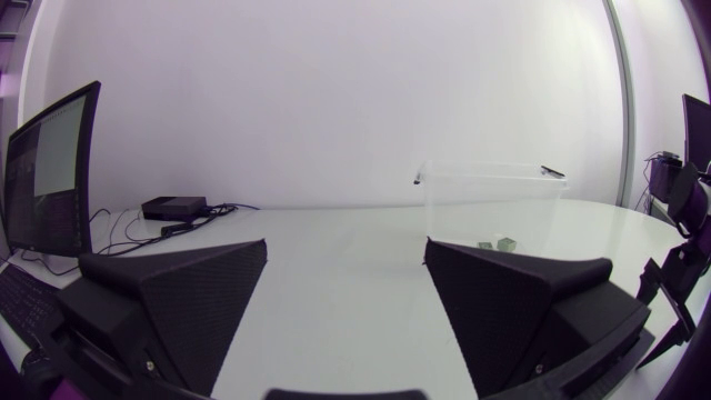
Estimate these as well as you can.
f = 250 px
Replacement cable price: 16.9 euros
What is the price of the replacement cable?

The replacement cable costs 16.9 euros.

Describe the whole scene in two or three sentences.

Two dark gripper fingers reach in over a white surface with a plain white wall behind it. A clear plastic bin stands towards the right, with a couple of small greenish pieces visible at its base. On the left are a monitor, a keyboard and a small black box with cables, and more dark equipment is at the right edge.

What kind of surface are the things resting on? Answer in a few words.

A smooth white tabletop

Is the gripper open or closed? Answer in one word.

Open

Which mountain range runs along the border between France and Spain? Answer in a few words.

The Pyrenees

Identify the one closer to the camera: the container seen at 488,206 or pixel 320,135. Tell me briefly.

Going with the container seen at 488,206.

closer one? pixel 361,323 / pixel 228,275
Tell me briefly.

Closer: pixel 228,275

